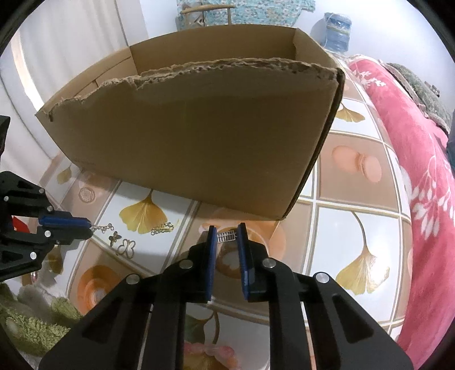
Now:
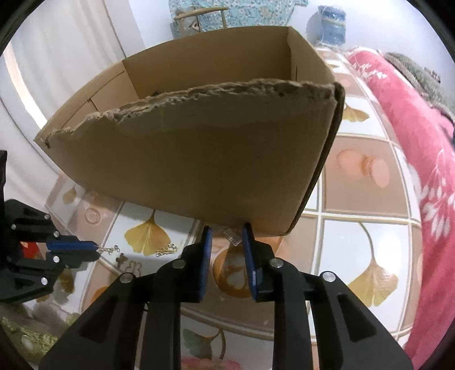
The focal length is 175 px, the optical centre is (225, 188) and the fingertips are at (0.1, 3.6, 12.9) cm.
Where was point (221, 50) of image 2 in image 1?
[228, 44]
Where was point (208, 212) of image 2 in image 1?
[207, 194]
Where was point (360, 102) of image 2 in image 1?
[357, 105]
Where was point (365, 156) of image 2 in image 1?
[359, 153]
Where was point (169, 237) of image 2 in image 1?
[165, 216]
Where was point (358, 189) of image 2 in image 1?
[351, 182]
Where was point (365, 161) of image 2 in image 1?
[359, 158]
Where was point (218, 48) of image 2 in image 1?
[225, 42]
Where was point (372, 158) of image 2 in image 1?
[366, 155]
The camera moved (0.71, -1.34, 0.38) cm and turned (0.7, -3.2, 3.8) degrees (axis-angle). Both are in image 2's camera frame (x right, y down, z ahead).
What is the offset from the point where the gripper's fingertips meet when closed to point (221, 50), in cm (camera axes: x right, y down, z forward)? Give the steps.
Same point in image 1: (228, 44)
Lens distortion: too large to triangulate
Depth by eye ≈ 19.4 cm
Right of the camera ≈ -0.6 cm
Down from the camera ≈ -19.7 cm
Offset = (right, down, depth) − fingertips = (-0.6, -19.7, 19.4) − (0.1, 3.6, 12.9) = (-0.7, -23.3, 6.5) cm
Would the fingertips close on that exact spot? no
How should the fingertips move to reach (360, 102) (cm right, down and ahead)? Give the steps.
Same point in image 1: (357, 105)
Lens distortion: too large to triangulate
Depth by eye ≈ 17.7 cm
Right of the camera ≈ 20.0 cm
Down from the camera ≈ -12.6 cm
Offset = (right, down, depth) − fingertips = (20.0, -12.6, 17.7) − (0.1, 3.6, 12.9) = (19.9, -16.2, 4.8) cm
Would the fingertips close on that exact spot? no
